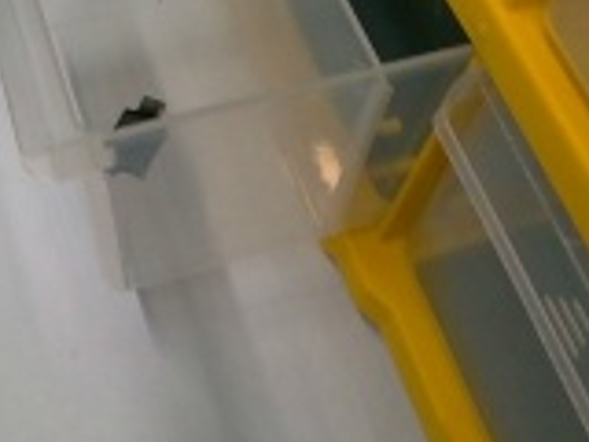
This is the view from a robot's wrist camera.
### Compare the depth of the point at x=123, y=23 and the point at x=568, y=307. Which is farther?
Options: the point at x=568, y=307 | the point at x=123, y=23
the point at x=123, y=23

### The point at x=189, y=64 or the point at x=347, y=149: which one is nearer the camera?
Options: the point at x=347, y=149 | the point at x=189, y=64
the point at x=347, y=149

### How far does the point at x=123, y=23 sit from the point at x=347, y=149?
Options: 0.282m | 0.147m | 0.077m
0.147m

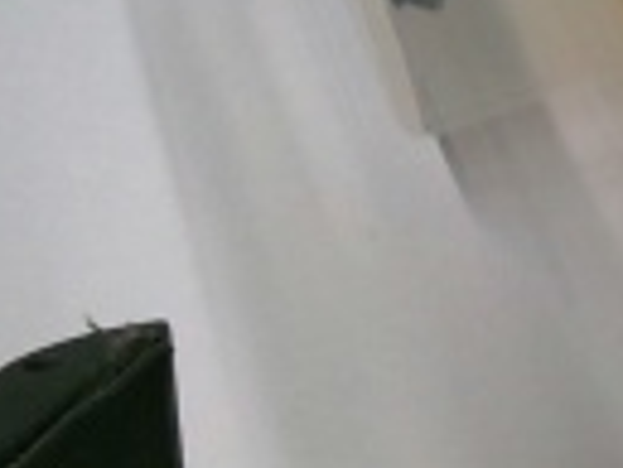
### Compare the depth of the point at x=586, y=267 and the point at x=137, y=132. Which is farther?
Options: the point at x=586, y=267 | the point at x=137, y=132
the point at x=137, y=132

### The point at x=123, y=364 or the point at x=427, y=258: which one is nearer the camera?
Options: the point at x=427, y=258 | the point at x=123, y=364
the point at x=123, y=364

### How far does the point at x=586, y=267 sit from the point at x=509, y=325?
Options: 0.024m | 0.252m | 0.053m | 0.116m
0.024m

